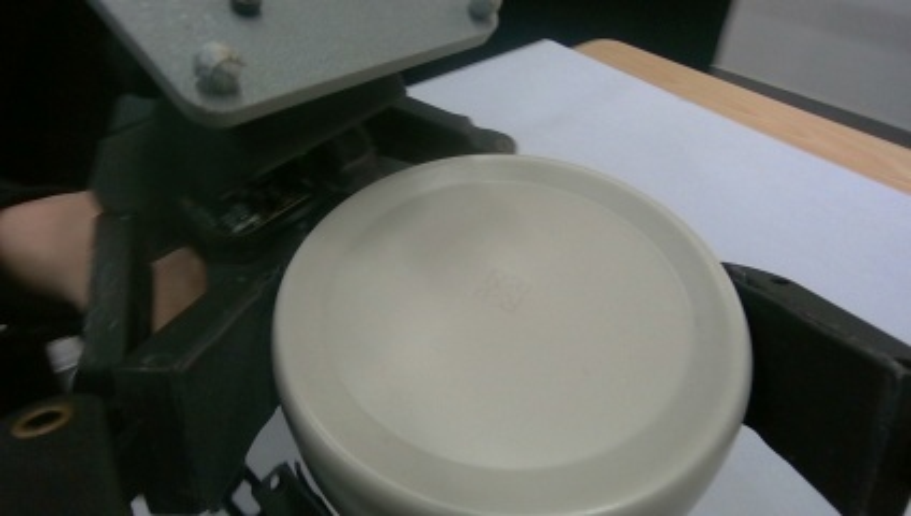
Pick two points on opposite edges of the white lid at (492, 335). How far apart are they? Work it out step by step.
Real size: about 7.7 cm
Endpoints: (276, 335), (746, 335)
Size in pixels = 746 - 276 = 470 px
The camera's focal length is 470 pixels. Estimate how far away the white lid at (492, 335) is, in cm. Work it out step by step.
Depth = focal length * real size / size in pixels = 470 * 7.7 / 470 = 7.7 cm
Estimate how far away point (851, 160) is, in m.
0.387
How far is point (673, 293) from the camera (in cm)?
8.2
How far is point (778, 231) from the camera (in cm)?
31.2
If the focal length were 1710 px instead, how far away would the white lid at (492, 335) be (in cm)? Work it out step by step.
Depth = focal length * real size / size in pixels = 1710 * 7.7 / 470 = 28.0 cm
